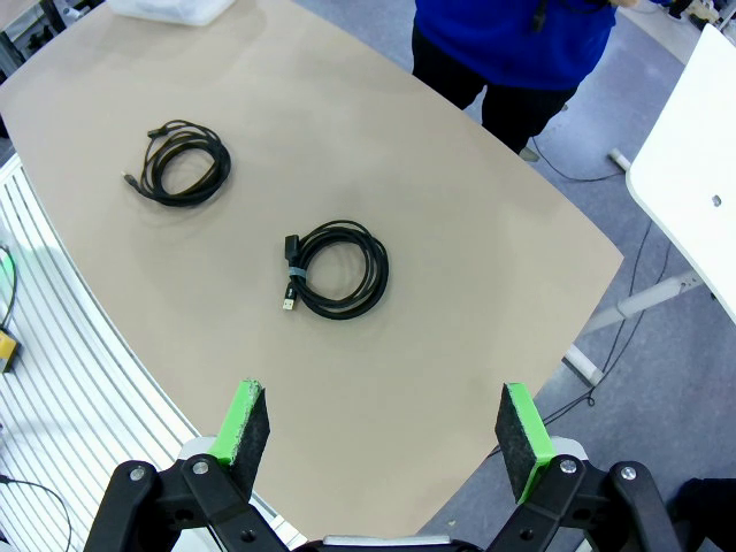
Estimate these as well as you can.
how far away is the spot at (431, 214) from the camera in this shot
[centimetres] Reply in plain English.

Around 56.6 cm.

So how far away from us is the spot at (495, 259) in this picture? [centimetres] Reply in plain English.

Estimated at 55.5 cm.

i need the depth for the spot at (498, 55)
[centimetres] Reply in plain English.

It's about 65.4 cm away.

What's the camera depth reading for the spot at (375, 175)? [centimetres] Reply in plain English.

Roughly 57.8 cm from the viewpoint.

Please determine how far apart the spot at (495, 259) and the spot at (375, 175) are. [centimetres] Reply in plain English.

About 20.5 cm, straight-line.

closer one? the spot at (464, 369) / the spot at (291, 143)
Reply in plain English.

The spot at (464, 369) is nearer.

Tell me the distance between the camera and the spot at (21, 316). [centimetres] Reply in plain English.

61.2 cm or so.

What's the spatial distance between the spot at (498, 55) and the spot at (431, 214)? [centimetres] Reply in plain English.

36.4 cm or so.

